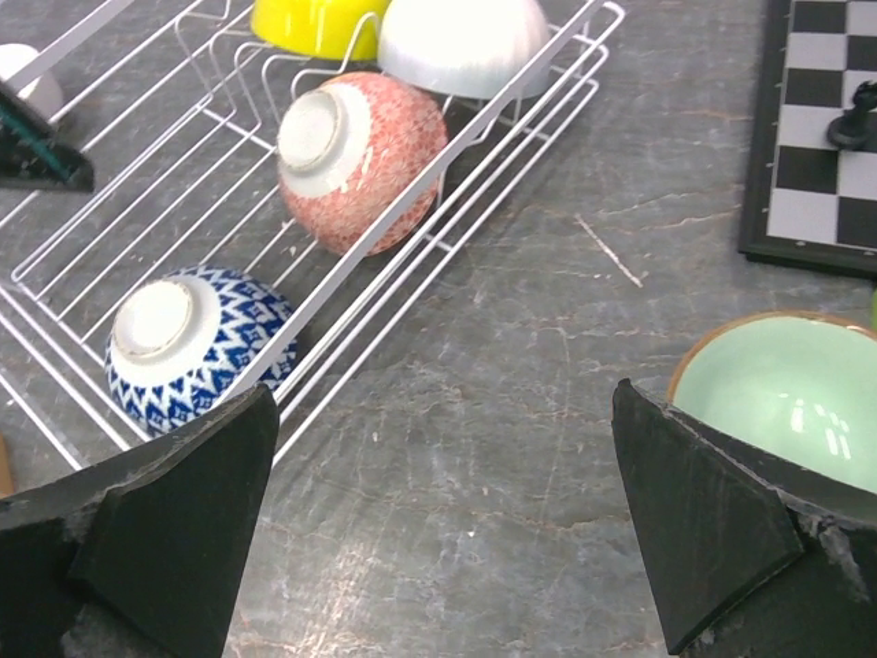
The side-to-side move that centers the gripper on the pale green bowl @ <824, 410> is 7.1 in to the right.
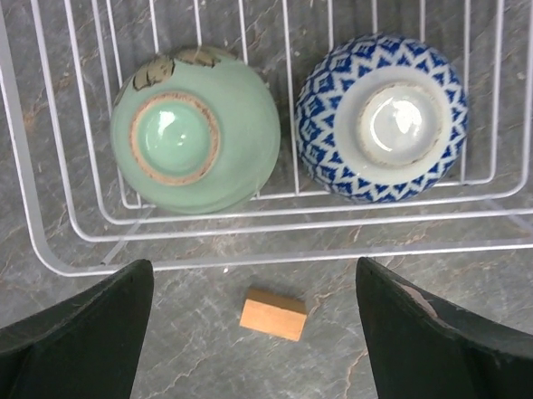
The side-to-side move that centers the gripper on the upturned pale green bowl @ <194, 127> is 1.3 in to the left.
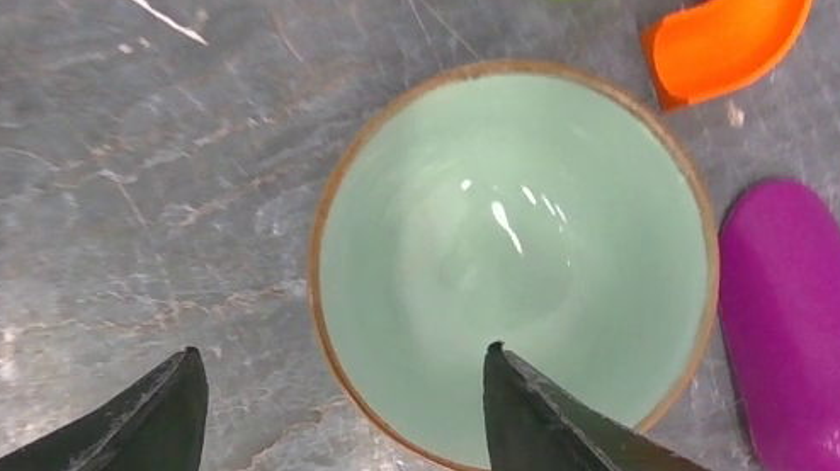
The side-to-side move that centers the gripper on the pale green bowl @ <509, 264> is 2.1 in to the right.
